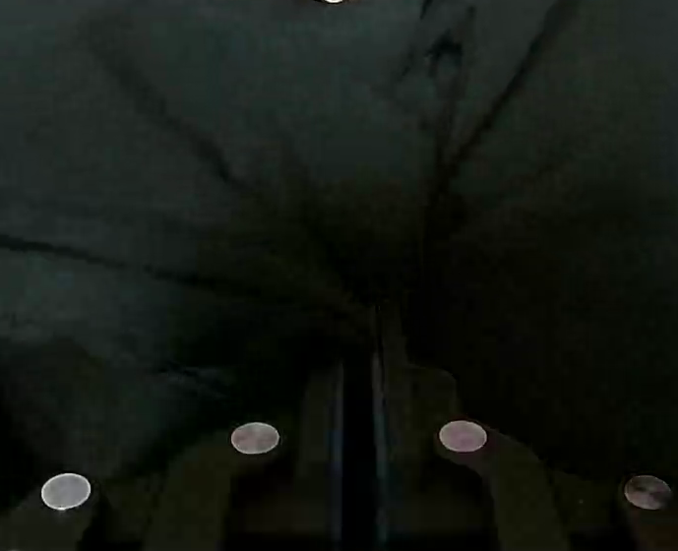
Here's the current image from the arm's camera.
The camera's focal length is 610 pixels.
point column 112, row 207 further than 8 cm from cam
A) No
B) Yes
B) Yes

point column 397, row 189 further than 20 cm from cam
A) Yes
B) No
B) No

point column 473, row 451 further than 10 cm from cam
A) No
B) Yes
A) No

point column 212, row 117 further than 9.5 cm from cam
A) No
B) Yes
B) Yes

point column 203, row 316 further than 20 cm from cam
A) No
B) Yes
A) No

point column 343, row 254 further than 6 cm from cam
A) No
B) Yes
B) Yes

